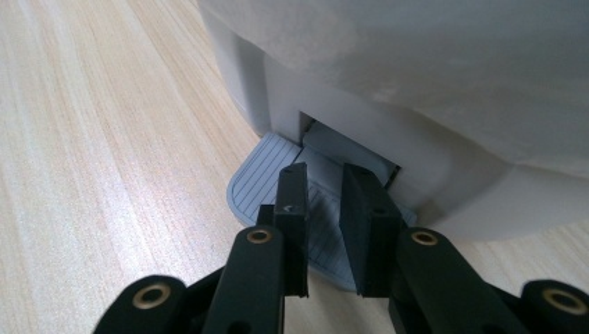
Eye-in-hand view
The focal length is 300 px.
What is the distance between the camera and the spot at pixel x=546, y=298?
5 centimetres
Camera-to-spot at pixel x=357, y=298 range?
11 centimetres
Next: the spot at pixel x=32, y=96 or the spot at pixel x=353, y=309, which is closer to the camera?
the spot at pixel x=353, y=309
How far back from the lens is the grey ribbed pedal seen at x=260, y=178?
10 centimetres
